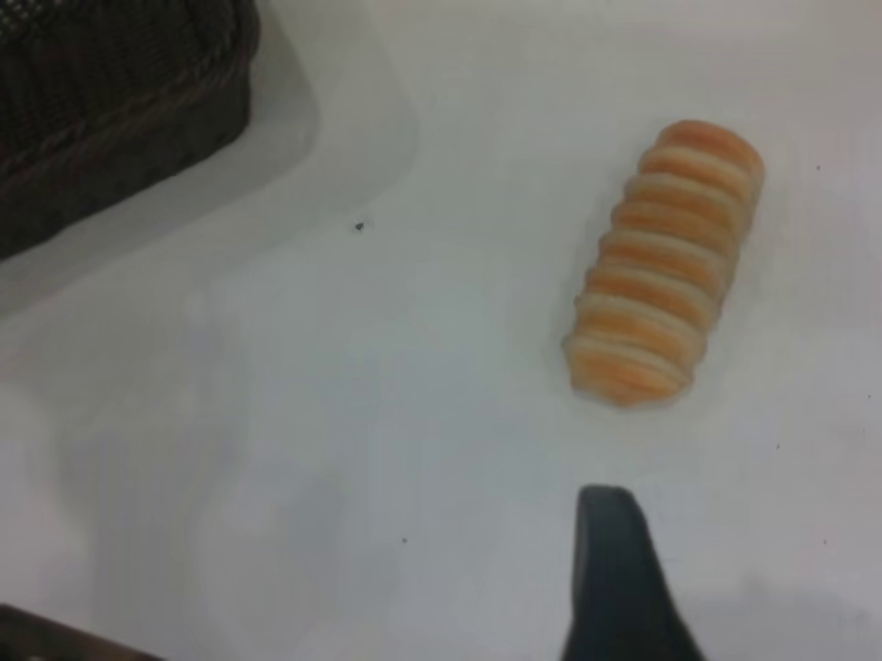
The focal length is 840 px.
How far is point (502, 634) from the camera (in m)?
0.387
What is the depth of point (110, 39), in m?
0.495
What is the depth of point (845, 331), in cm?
39.9
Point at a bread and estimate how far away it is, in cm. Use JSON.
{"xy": [667, 263], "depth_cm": 37.8}
